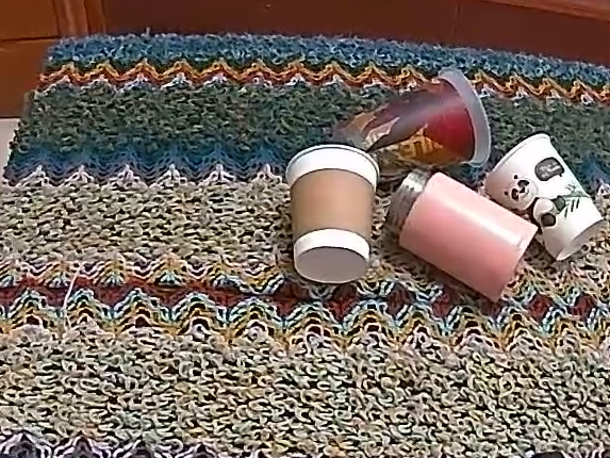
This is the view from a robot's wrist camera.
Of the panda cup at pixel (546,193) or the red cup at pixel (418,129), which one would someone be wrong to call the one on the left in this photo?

the panda cup

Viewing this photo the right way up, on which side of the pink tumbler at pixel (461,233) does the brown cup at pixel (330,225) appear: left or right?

left

